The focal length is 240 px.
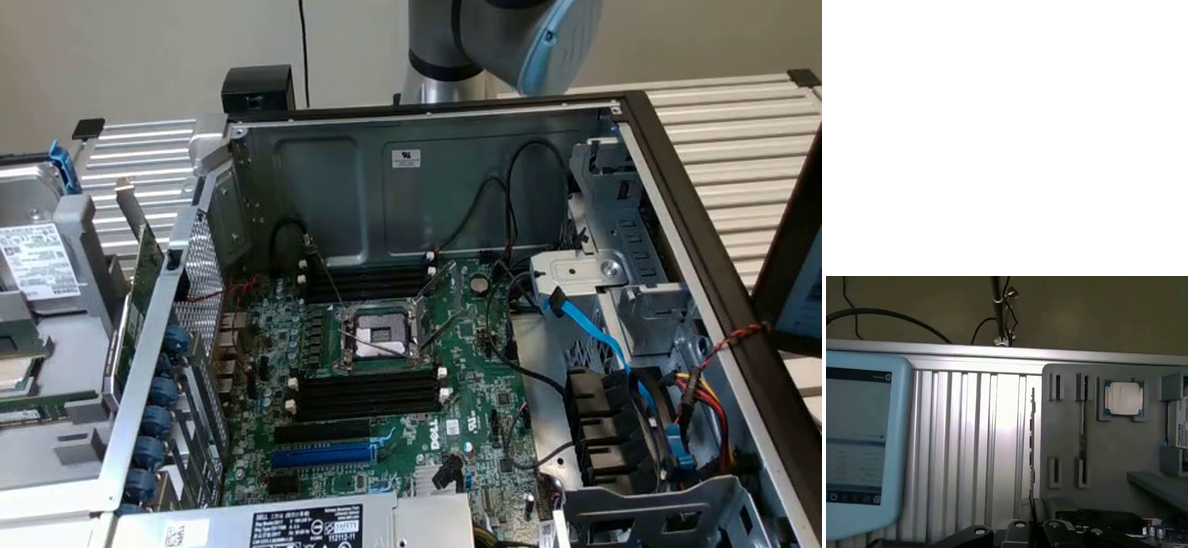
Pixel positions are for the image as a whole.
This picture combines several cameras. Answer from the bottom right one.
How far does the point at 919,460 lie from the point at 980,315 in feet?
3.397

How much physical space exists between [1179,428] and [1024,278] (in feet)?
3.805

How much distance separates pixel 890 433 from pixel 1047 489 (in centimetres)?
21.1

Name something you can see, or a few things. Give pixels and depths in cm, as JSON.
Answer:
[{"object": "blue-framed screen", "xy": [853, 448], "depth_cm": 29.7}, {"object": "slatted metal table", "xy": [970, 448], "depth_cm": 33.1}, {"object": "ram", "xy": [1031, 443], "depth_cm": 32.9}, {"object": "processor chip", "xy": [1123, 398], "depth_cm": 30.7}, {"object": "grey parts tray", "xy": [1105, 448], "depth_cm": 31.9}]

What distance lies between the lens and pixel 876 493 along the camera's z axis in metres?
0.295

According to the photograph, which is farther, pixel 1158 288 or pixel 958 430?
pixel 1158 288

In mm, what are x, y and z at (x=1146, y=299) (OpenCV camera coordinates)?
(710, -571, 1210)

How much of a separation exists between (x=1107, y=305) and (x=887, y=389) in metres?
1.229

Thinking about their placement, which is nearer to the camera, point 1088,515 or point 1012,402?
point 1088,515

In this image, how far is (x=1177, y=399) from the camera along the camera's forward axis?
0.289 metres

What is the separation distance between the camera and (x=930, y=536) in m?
0.326

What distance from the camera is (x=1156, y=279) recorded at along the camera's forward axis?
3.990 feet

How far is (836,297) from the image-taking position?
1.220 metres

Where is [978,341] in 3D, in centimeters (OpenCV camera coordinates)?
(-14.2, -34.7, 119.9)

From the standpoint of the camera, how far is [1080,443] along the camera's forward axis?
31.7 centimetres

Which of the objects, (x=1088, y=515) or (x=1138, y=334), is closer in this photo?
(x=1088, y=515)

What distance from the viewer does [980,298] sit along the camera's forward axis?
1.213m

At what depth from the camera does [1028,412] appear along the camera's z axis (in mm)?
331
